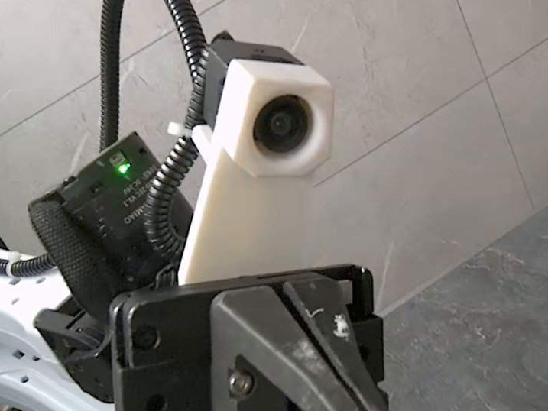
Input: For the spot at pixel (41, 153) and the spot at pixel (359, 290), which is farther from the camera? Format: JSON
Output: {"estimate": "spot at pixel (41, 153)"}
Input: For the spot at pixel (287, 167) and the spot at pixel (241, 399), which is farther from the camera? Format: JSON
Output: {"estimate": "spot at pixel (287, 167)"}
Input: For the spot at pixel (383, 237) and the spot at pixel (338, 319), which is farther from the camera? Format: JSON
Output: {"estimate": "spot at pixel (383, 237)"}
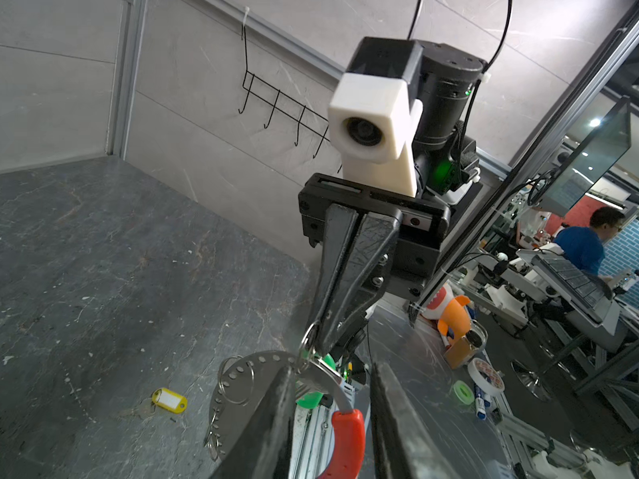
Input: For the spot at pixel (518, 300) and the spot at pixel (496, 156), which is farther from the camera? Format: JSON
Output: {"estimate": "spot at pixel (518, 300)"}
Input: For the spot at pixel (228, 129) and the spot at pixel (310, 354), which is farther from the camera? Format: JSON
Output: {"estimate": "spot at pixel (228, 129)"}
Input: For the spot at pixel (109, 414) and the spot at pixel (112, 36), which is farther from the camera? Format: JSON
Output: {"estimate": "spot at pixel (112, 36)"}
